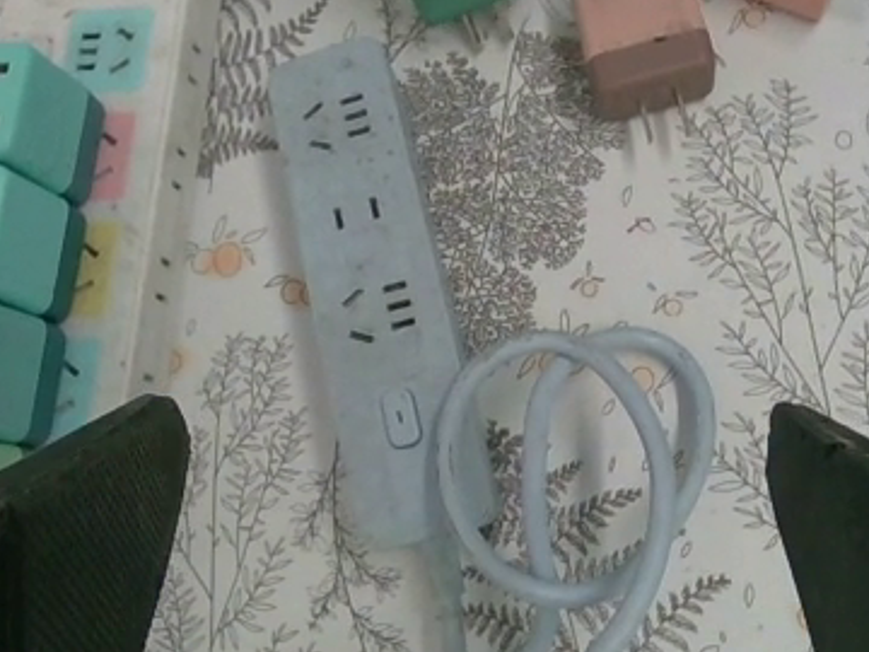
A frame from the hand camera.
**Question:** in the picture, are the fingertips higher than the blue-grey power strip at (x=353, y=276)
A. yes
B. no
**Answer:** B.

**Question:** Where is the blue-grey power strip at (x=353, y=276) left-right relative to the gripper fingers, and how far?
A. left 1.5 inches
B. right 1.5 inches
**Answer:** A.

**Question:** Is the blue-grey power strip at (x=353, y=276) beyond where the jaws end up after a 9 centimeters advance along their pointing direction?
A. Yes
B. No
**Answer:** A.

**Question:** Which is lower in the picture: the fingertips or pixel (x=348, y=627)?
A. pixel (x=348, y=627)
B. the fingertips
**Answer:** A.

